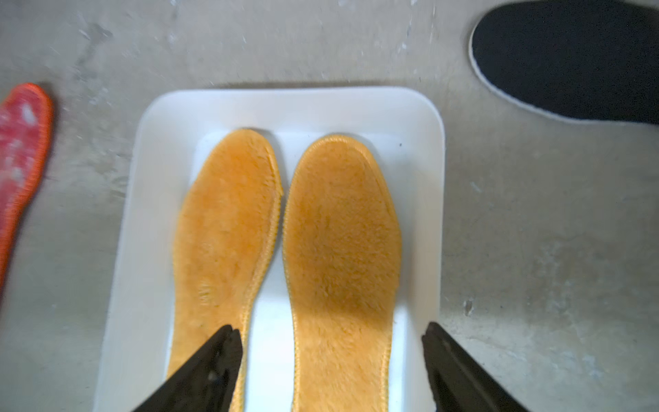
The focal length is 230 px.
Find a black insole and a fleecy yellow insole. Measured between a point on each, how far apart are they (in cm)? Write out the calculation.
Black insole: at (568, 55), depth: about 15.0 cm
Fleecy yellow insole: at (342, 230), depth: about 15.2 cm
Gap across the image: about 18.2 cm
Depth gap = 15.2 - 15.0 = 0.2 cm
Straight-line distance = sqrt(gap across the image^2 + depth gap^2) = sqrt(18.2^2 + 0.2^2) = 18.2 cm
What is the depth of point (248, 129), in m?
0.170
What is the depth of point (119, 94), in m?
0.206
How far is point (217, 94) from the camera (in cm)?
14.5
